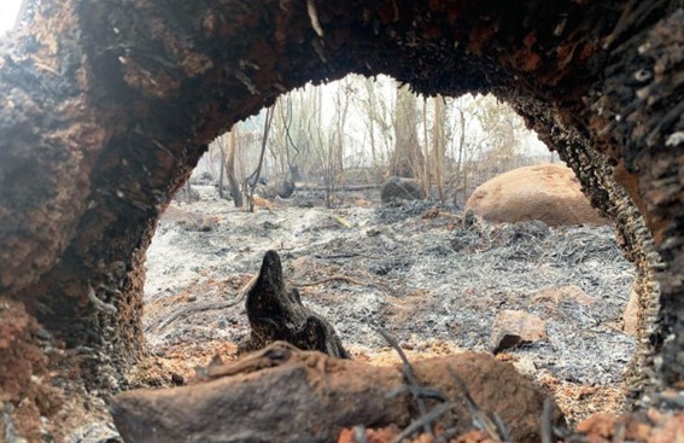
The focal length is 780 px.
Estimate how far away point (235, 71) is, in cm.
208.9
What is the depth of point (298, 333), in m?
2.459
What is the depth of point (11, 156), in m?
1.923
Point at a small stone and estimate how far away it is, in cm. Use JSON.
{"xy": [516, 330], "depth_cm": 307.9}
